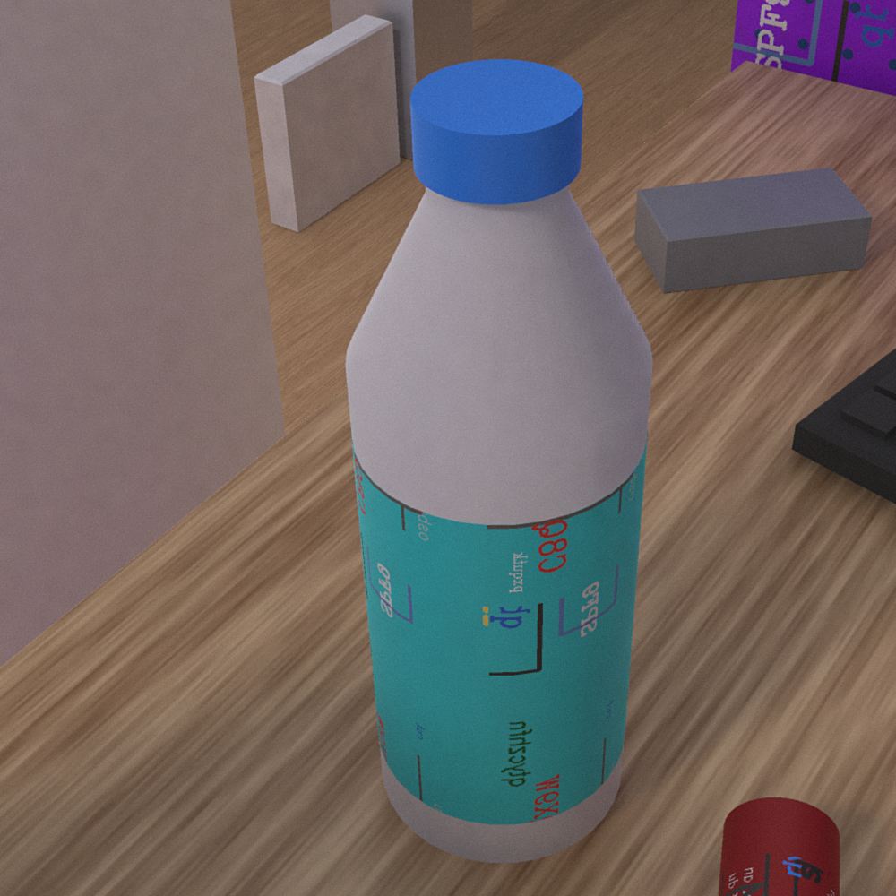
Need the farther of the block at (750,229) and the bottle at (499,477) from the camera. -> The block
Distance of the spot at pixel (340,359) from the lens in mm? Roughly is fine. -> About 1955 millimeters
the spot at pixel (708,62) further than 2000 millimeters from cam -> Yes
